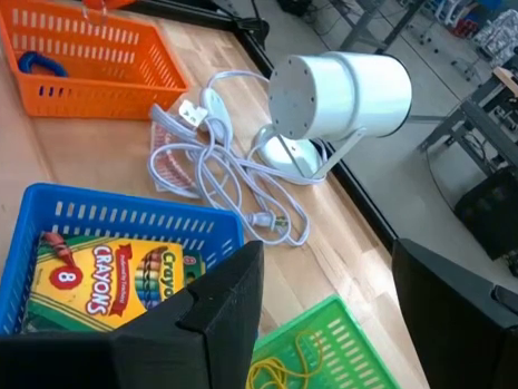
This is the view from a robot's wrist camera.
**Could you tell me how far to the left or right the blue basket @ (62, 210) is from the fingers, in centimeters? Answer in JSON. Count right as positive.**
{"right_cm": -17.8}

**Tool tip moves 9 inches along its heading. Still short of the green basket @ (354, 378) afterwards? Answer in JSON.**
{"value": false}

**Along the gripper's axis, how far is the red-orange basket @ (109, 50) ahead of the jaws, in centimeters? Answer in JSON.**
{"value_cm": 34.5}

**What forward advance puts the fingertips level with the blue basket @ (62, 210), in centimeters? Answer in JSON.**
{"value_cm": 13.7}

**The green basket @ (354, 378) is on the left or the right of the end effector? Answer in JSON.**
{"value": "right"}

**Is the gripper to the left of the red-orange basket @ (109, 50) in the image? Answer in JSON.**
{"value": false}

